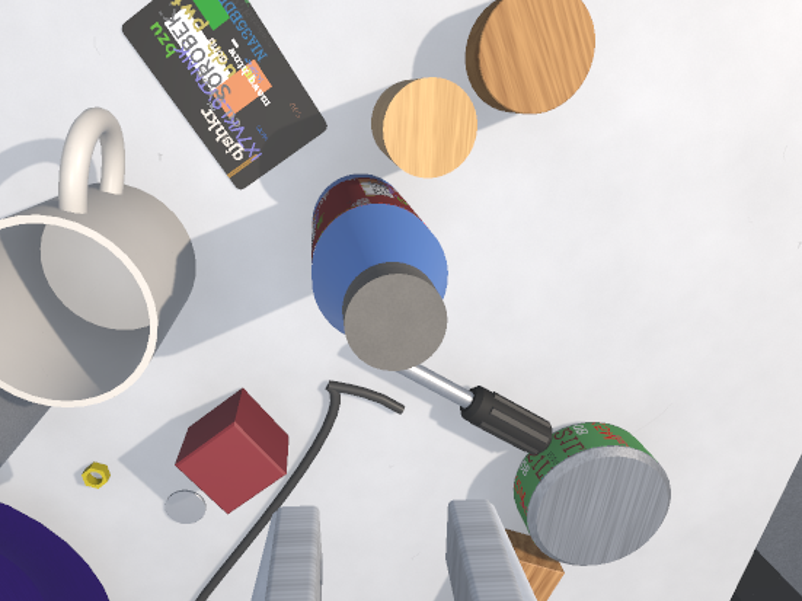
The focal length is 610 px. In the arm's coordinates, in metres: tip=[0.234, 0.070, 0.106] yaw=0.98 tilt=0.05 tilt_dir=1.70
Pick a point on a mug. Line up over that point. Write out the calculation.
Mug: at (70, 287)
Going straight down, the gripper lands at: (345, 293)
Gap right in the picture ≈ -0.140 m
Gap up in the picture ≈ 0.012 m
Picture right, in the arm's axes = (cos(yaw), sin(yaw)) = (cos(0.98), sin(0.98)) = (0.557, 0.830)
Picture up, in the arm's axes = (-sin(yaw), cos(yaw)) = (-0.830, 0.557)
Move = gap right × picture right + gap up × picture up = -0.140 × (0.557, 0.830) + 0.012 × (-0.830, 0.557) = (-0.088, -0.110) m
Goal = tip + move = (0.234, 0.070) + (-0.088, -0.110) = (0.146, -0.040) m
Distance to move = √((-0.088)² + (-0.110)²) = 0.141 m
Lined up already (within 0.02 m)? 0.141 ≥ 0.02, so no
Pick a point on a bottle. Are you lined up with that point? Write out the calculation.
Bottle: at (386, 288)
Going straight down, the gripper lands at: (345, 293)
Gap right in the picture ≈ 0.006 m
Gap up in the picture ≈ 0.049 m
Picture right, in the arm's axes = (cos(yaw), sin(yaw)) = (cos(0.98), sin(0.98)) = (0.557, 0.830)
Picture up, in the arm's axes = (-sin(yaw), cos(yaw)) = (-0.830, 0.557)
Move = gap right × picture right + gap up × picture up = 0.006 × (0.557, 0.830) + 0.049 × (-0.830, 0.557) = (-0.037, 0.032) m
Goal = tip + move = (0.234, 0.070) + (-0.037, 0.032) = (0.197, 0.102) m
Distance to move = √((-0.037)² + 0.032²) = 0.049 m
Lined up (within 0.02 m)? 0.049 ≥ 0.02, so no
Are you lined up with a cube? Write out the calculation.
Cube: at (235, 451)
Going straight down, the gripper lands at: (345, 293)
Gap right in the picture ≈ -0.061 m
Gap up in the picture ≈ -0.069 m
Picture right, in the arm's axes = (cos(yaw), sin(yaw)) = (cos(0.98), sin(0.98)) = (0.557, 0.830)
Picture up, in the arm's axes = (-sin(yaw), cos(yaw)) = (-0.830, 0.557)
Move = gap right × picture right + gap up × picture up = -0.061 × (0.557, 0.830) + (-0.069) × (-0.830, 0.557) = (0.023, -0.089) m
Goal = tip + move = (0.234, 0.070) + (0.023, -0.089) = (0.257, -0.019) m
Distance to move = √(0.023² + (-0.089)²) = 0.092 m
Lined up (within 0.02 m)? 0.092 ≥ 0.02, so no
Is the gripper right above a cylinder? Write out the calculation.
Cylinder: at (425, 125)
Going straight down, the gripper lands at: (345, 293)
Gap right in the picture ≈ 0.033 m
Gap up in the picture ≈ 0.086 m
Picture right, in the arm's axes = (cos(yaw), sin(yaw)) = (cos(0.98), sin(0.98)) = (0.557, 0.830)
Picture up, in the arm's axes = (-sin(yaw), cos(yaw)) = (-0.830, 0.557)
Move = gap right × picture right + gap up × picture up = 0.033 × (0.557, 0.830) + 0.086 × (-0.830, 0.557) = (-0.053, 0.075) m
Goal = tip + move = (0.234, 0.070) + (-0.053, 0.075) = (0.181, 0.145) m
Distance to move = √((-0.053)² + 0.075²) = 0.092 m
Lined up (within 0.02 m)? 0.092 ≥ 0.02, so no
